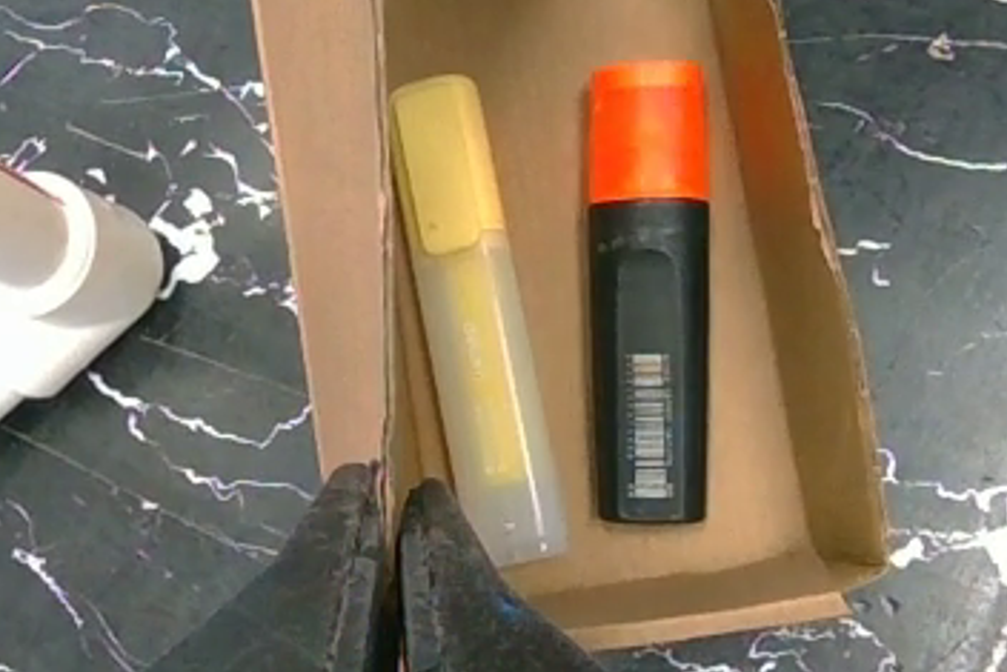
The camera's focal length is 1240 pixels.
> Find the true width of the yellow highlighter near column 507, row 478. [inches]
Approx. 0.9 inches.
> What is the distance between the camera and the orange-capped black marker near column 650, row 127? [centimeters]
Approx. 27.8 centimeters.
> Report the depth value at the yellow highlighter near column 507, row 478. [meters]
Approx. 0.281 meters.
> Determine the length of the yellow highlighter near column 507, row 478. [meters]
Approx. 0.116 meters.
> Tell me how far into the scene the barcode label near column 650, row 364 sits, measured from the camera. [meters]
Approx. 0.277 meters.
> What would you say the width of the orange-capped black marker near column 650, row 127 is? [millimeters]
Approx. 26 millimeters.
